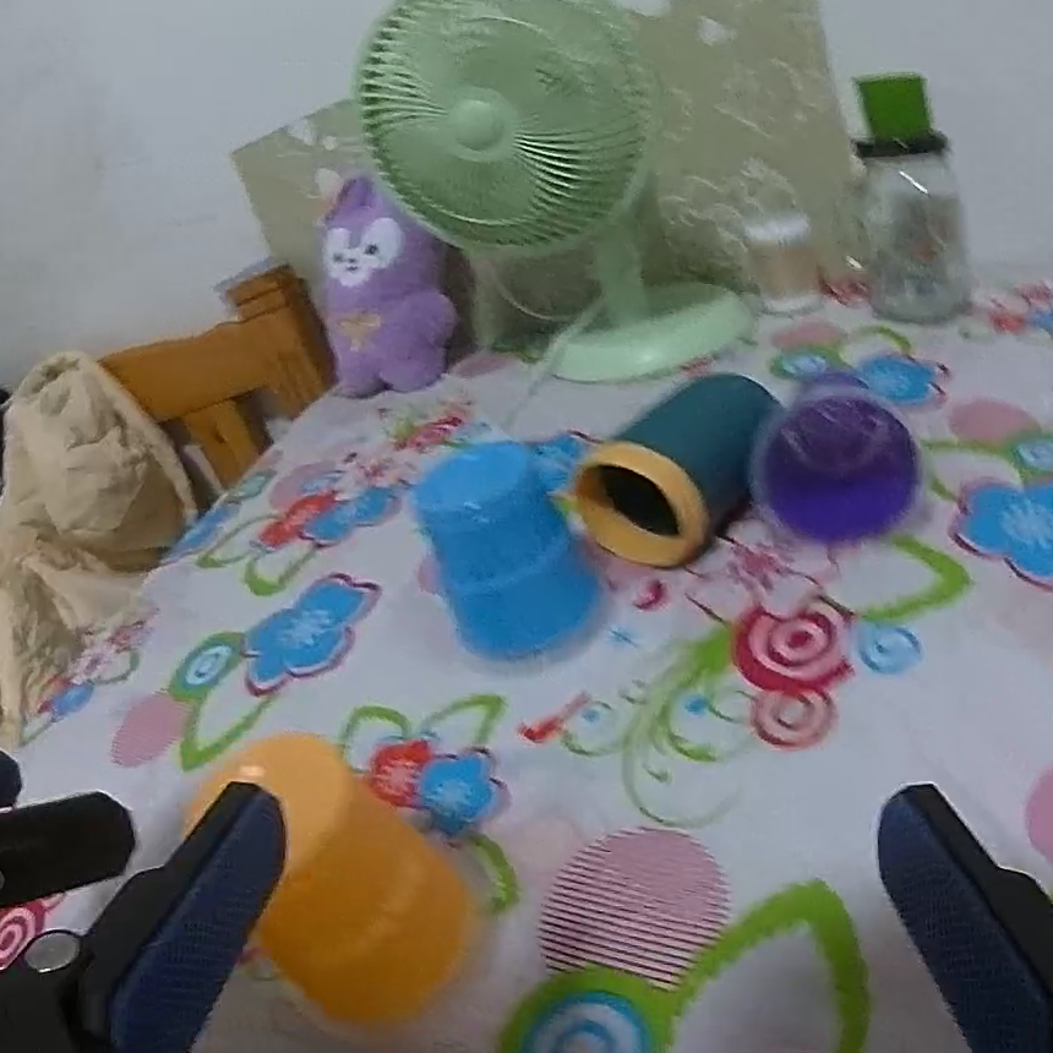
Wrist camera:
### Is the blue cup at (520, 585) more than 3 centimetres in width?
Yes

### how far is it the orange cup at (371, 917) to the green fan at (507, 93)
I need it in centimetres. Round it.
Approximately 45 centimetres

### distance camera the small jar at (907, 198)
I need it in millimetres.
Approximately 447 millimetres

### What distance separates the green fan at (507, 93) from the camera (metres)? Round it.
Approximately 0.40 metres

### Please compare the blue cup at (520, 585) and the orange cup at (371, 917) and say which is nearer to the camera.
The orange cup

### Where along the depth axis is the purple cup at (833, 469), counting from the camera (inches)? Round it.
Approximately 13 inches

